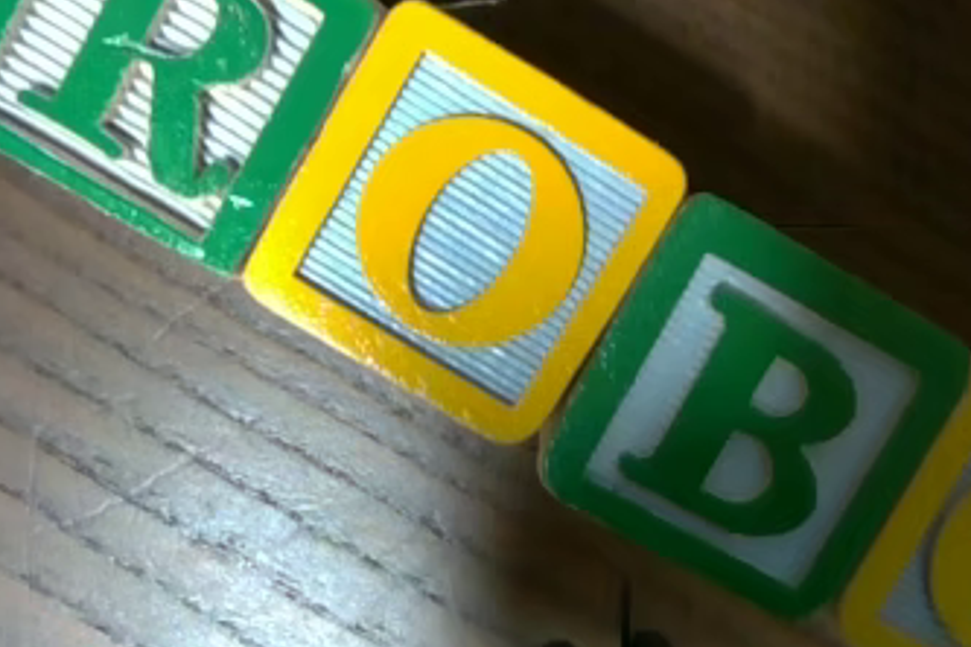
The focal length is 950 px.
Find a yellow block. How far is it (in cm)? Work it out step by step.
Location: (444, 100)
Edges: (318, 137), (610, 312)
Apparent size = √((610 − 318)² + (312 − 137)²) = 340 px
Real size ≈ 2.9 cm
Depth = focal length × real size ÷ apparent size = 950 × 2.9 ÷ 340 = 8.1 cm
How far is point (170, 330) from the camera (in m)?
0.113
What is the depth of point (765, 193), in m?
0.111
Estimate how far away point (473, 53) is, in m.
0.080
